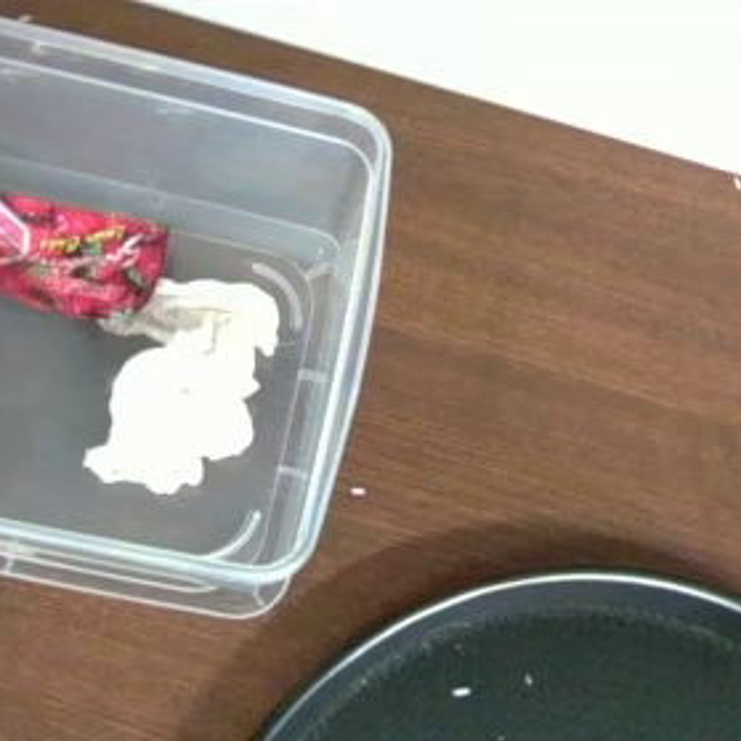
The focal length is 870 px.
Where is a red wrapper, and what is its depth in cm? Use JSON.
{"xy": [67, 256], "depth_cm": 38.1}
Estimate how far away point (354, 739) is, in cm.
35.7
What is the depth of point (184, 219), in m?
0.412
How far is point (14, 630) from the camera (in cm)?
35.8
